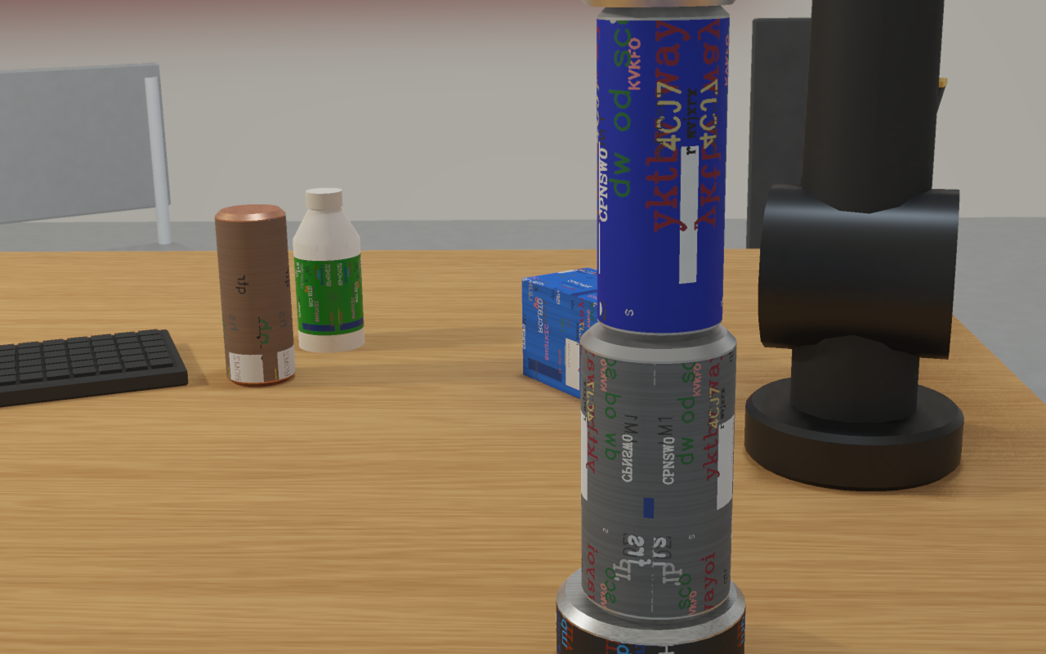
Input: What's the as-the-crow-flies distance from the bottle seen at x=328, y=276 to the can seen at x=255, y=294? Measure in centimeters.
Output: 10.5cm
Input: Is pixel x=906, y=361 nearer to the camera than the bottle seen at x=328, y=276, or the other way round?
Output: Pixel x=906, y=361
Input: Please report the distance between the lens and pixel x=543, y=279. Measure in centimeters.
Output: 101.5cm
